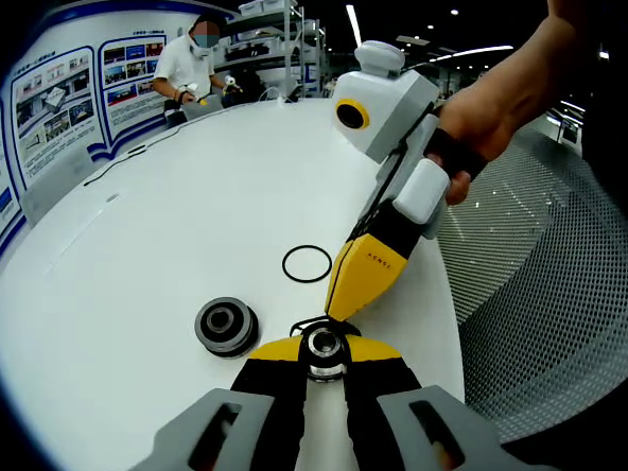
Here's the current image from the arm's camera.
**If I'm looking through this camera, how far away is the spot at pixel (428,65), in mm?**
That's 4072 mm.

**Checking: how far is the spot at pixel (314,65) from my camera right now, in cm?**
Estimated at 283.0 cm.

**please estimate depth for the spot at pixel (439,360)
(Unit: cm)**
I'd say 12.1 cm.

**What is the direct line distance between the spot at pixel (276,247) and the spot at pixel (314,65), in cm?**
It comes to 377.0 cm.

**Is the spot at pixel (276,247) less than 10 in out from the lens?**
Yes

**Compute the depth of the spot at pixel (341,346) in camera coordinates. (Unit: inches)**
Looks like 4.7 in.

